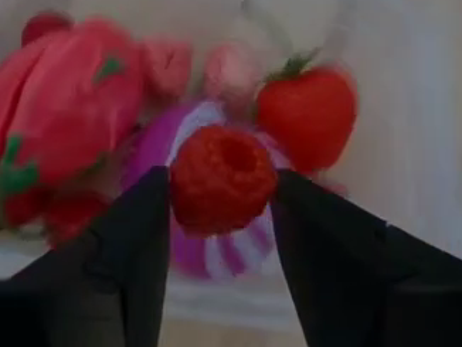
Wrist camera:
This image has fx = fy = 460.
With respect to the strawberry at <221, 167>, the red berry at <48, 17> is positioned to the left in the frame.
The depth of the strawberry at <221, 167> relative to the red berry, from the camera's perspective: closer.
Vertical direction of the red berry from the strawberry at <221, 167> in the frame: up
